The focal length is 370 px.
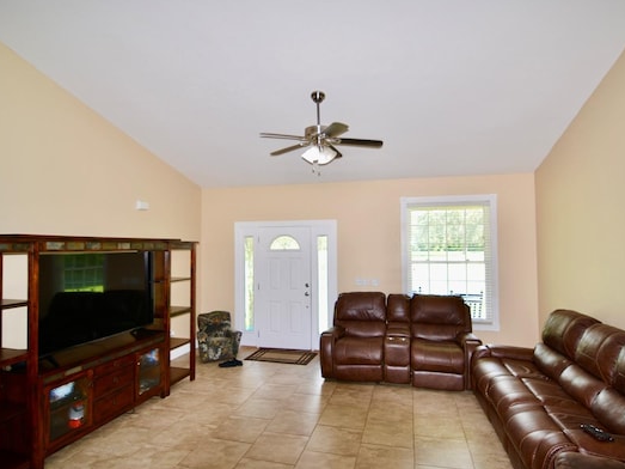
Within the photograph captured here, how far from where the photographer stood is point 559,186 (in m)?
4.25

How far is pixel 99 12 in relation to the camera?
2.81 meters

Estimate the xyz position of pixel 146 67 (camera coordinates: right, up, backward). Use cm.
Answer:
(-150, 151, -338)

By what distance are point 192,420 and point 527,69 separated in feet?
14.3

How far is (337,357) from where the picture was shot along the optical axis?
435 cm

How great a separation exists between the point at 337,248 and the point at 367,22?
3557mm

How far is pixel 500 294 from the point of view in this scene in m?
5.18

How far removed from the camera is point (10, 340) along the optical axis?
11.0 ft

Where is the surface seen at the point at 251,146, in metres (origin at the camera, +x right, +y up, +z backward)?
(-0.78, 1.14, -4.79)

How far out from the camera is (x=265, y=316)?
19.8 ft

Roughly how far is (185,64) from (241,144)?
59.4 inches

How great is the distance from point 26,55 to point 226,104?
1.74 metres

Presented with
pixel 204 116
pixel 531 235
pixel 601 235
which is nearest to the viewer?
pixel 601 235

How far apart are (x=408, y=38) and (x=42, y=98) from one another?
133 inches

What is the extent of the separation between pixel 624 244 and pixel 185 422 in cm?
412

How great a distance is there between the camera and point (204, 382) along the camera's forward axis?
4.52 meters

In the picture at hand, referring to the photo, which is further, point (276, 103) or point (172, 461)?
point (276, 103)

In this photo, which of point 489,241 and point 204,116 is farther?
point 489,241

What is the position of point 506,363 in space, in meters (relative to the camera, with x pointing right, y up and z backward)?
(1.90, -1.26, -3.61)

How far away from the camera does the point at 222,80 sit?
3500 millimetres

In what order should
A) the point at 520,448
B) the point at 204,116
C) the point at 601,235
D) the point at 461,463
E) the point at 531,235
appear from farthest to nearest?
1. the point at 531,235
2. the point at 204,116
3. the point at 601,235
4. the point at 461,463
5. the point at 520,448

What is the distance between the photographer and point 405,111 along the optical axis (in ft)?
12.7

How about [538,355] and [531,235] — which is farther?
[531,235]
